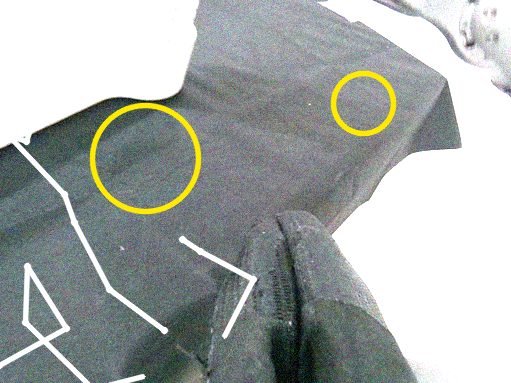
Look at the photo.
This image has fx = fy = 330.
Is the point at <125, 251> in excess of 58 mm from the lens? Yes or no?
yes
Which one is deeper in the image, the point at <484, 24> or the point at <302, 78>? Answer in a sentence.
The point at <302, 78> is farther.
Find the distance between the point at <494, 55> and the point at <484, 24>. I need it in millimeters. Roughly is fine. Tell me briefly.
Around 17 mm.
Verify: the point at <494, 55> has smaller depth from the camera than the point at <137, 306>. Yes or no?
no
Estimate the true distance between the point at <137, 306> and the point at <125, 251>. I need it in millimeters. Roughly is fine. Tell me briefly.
Best guess: 25 mm.
